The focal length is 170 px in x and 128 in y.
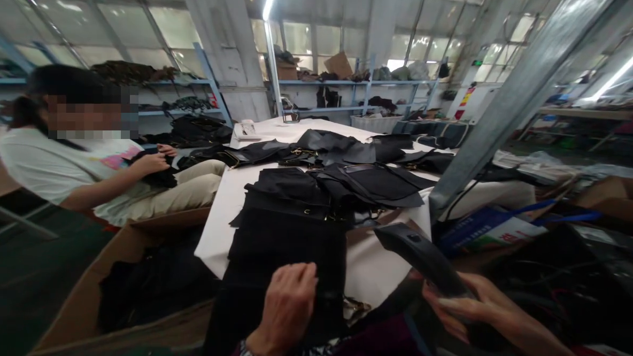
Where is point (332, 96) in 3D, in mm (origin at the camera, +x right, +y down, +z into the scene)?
(349, -2271, 3642)

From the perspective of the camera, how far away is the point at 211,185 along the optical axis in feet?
2.728

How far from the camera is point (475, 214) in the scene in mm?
751

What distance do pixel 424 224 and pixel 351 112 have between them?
455.2 centimetres

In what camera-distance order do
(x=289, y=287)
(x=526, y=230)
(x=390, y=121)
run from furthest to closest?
(x=390, y=121) → (x=526, y=230) → (x=289, y=287)

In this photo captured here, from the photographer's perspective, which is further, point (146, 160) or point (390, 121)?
point (390, 121)

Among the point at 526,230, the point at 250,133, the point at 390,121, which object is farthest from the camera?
the point at 390,121

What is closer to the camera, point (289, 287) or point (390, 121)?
point (289, 287)

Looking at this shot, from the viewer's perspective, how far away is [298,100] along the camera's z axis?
3803mm

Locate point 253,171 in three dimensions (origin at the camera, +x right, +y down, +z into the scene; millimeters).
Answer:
(-289, -36, 782)

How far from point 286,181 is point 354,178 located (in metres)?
0.229

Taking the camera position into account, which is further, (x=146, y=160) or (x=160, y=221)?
(x=160, y=221)

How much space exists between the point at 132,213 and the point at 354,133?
156.4 cm

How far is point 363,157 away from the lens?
787mm

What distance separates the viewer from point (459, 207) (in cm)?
66.9

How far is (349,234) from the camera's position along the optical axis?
0.395 meters

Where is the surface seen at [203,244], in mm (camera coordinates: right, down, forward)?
(-268, 211, 388)

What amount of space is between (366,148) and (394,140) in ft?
1.230

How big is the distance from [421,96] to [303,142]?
16.605ft

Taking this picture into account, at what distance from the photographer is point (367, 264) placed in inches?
14.56

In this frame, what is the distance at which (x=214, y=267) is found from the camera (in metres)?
0.348

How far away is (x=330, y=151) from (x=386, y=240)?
2.026 feet

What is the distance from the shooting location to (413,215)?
1.447 ft
